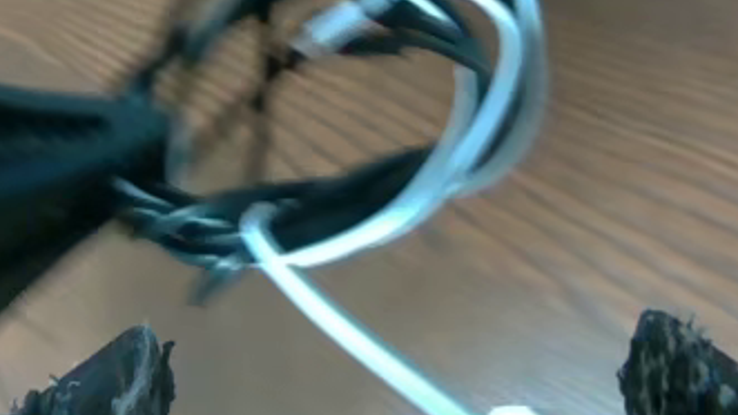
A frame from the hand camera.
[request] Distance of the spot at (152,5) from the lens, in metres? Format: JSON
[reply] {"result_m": 0.544}
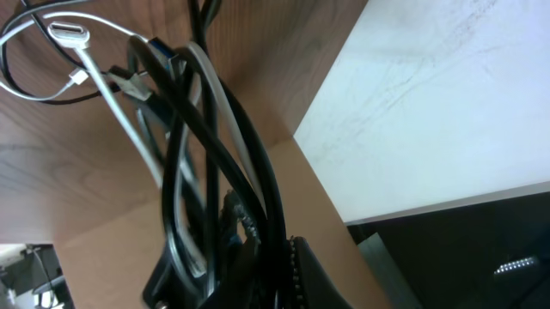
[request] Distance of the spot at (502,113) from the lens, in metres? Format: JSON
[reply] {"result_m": 0.350}
